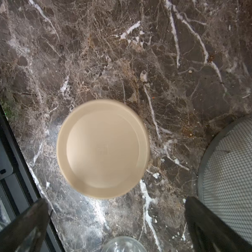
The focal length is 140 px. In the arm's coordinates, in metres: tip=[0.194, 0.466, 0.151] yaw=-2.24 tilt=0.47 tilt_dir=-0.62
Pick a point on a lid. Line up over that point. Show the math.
Lid: at (102, 148)
Where the gripper would land: (117, 189)
Offset right in the picture ≈ -0.013 m
Offset up in the picture ≈ 0.033 m
Picture right, in the arm's axes = (cos(yaw), sin(yaw)) = (cos(-2.24), sin(-2.24)) = (-0.620, -0.784)
Picture up, in the arm's axes = (-sin(yaw), cos(yaw)) = (0.784, -0.620)
Move = offset right × picture right + offset up × picture up = -0.013 × (-0.620, -0.784) + 0.033 × (0.784, -0.620) = (0.034, -0.010) m
Goal = tip + move = (0.194, 0.466) + (0.034, -0.010) = (0.228, 0.456) m
Length of the move = √(0.034² + (-0.010)²) = 0.035 m
Lined up to begin with (within 0.02 m)? 0.035 ≥ 0.02, so no
